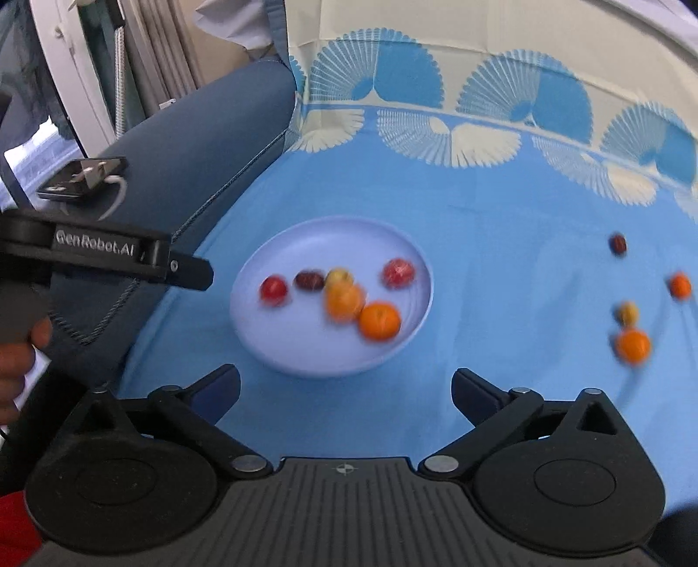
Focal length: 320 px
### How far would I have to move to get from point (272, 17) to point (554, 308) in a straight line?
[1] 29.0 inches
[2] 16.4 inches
[1] 29.0 inches

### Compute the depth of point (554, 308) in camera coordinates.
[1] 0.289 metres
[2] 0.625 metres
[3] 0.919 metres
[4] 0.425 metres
[1] 0.289 metres

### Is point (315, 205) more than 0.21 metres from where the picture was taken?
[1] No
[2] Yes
[2] Yes

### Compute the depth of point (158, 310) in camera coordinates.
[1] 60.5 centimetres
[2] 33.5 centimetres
[2] 33.5 centimetres

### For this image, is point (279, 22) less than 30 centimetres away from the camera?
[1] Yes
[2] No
[2] No

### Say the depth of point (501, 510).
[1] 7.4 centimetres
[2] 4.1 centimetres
[2] 4.1 centimetres

